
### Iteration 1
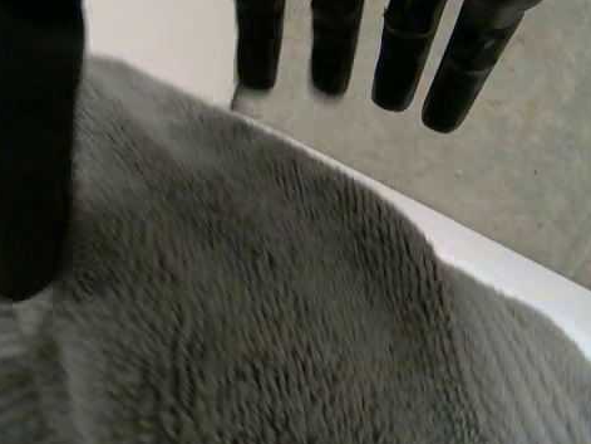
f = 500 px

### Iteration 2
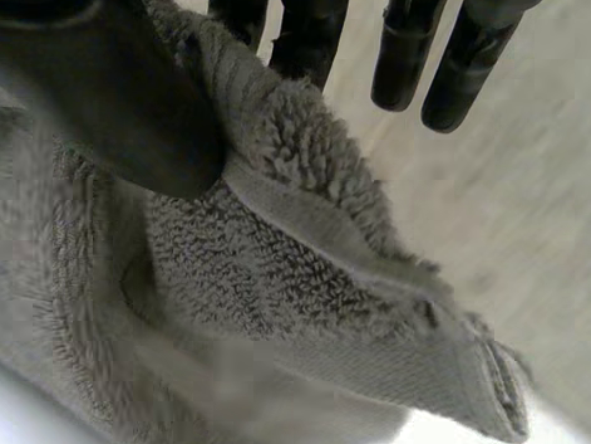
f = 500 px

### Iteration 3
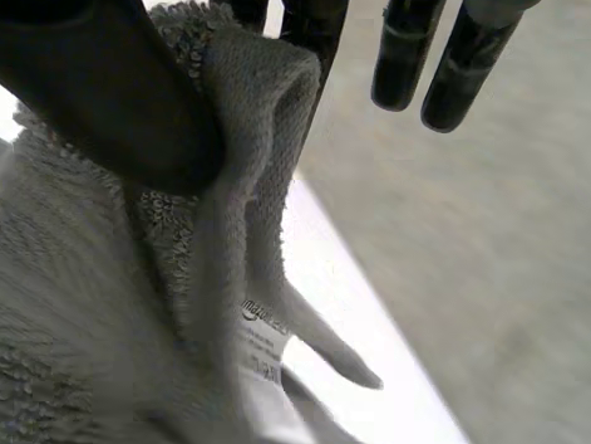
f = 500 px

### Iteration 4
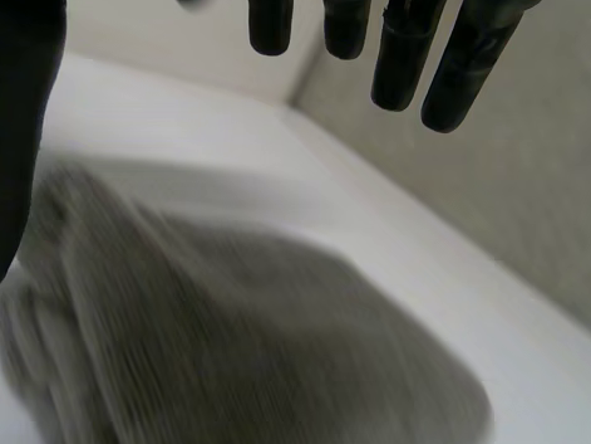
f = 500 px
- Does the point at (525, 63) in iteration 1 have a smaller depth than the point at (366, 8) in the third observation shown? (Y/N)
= Y
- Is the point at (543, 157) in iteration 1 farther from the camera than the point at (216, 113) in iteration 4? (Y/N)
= N
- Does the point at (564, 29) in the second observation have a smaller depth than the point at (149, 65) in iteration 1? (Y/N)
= Y
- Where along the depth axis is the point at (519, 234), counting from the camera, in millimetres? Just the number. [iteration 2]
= 582
